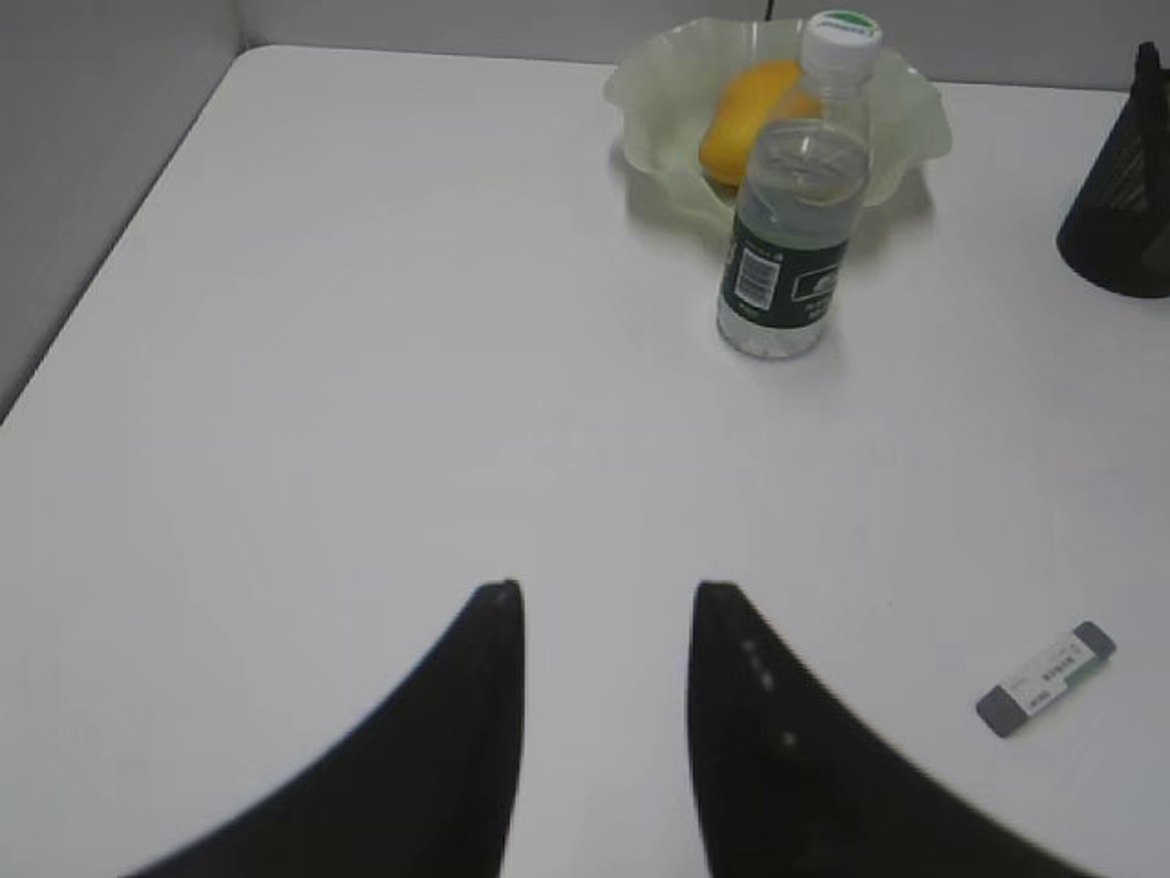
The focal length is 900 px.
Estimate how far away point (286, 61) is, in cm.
67.9
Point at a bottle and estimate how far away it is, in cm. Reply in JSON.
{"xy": [801, 191], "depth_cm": 41.1}
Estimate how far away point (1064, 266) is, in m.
0.544
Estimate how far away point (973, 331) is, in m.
0.505
